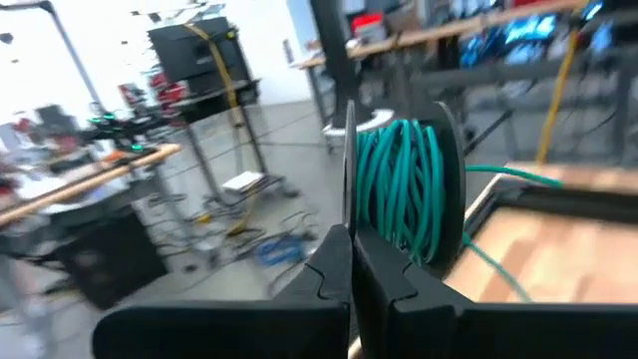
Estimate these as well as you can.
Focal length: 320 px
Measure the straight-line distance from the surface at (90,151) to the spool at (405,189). roughly 2.33 metres
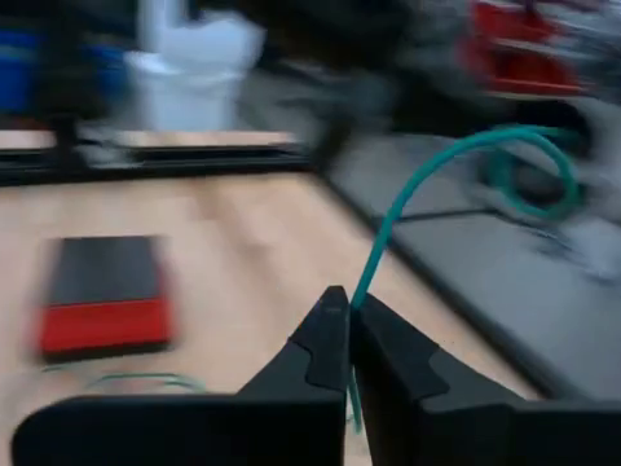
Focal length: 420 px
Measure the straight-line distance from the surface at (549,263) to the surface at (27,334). roughly 2.40 metres
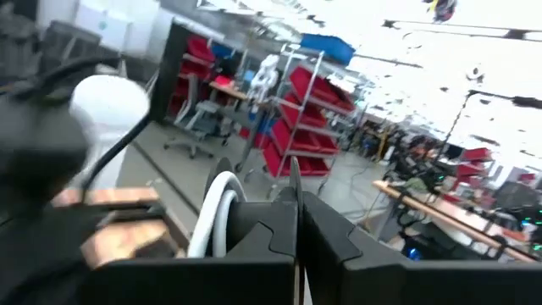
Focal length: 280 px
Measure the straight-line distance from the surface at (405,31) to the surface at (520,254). roughly 2.76 metres
